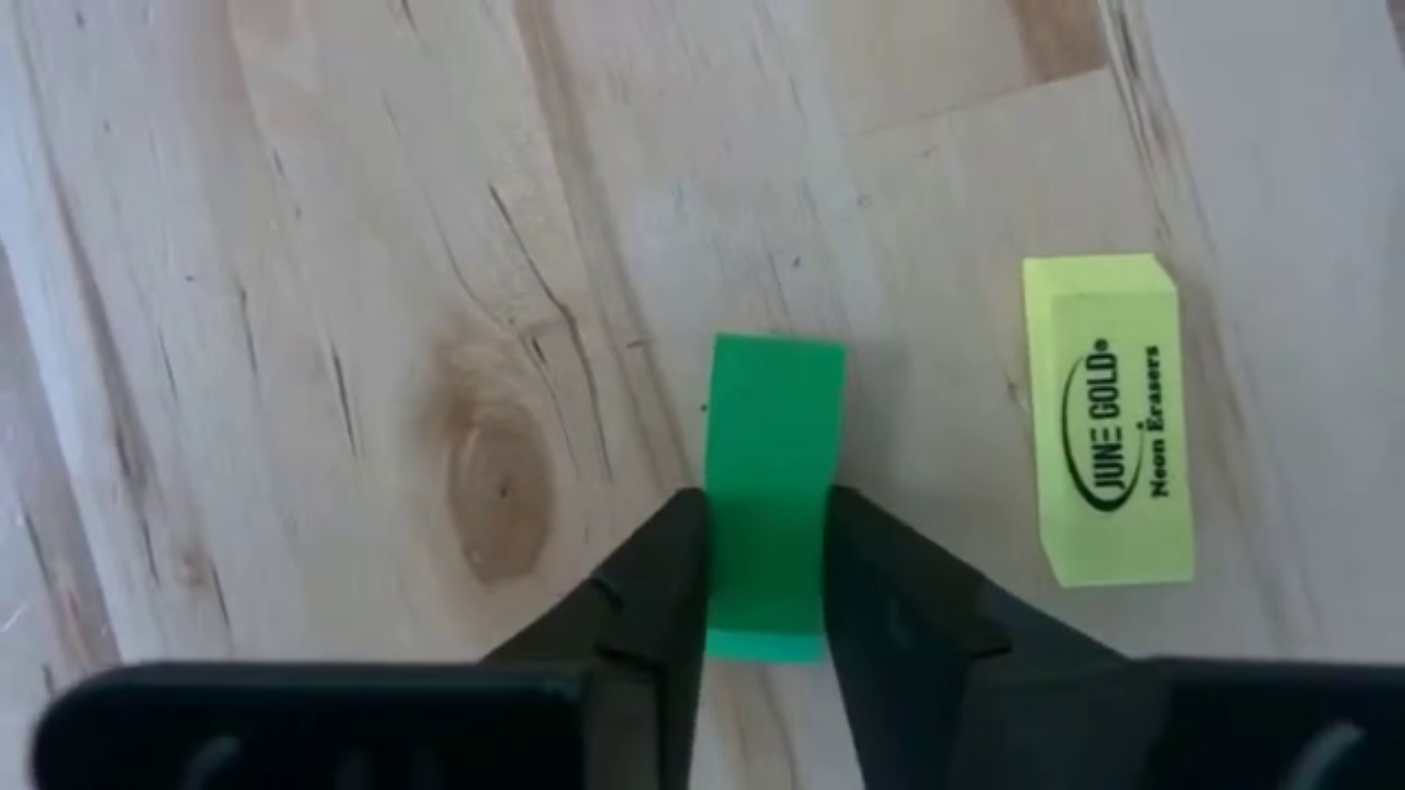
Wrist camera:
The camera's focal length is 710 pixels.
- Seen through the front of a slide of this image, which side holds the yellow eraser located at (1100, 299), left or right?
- right
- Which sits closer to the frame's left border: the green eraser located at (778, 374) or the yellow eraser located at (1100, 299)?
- the green eraser
